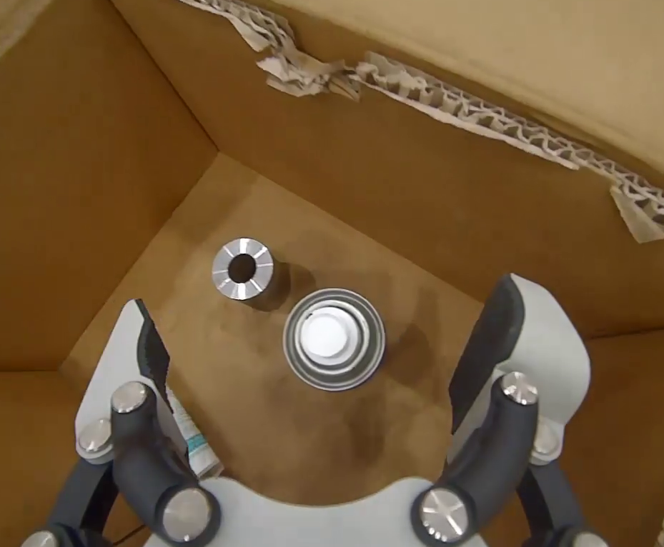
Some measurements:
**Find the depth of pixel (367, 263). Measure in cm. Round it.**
26 centimetres.

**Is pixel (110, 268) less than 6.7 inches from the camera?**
No.

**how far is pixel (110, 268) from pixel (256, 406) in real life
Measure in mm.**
154 millimetres.

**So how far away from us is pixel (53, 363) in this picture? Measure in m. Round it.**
0.26 metres.

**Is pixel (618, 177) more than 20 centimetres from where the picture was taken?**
No.

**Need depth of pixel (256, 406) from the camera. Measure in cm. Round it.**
25 centimetres.

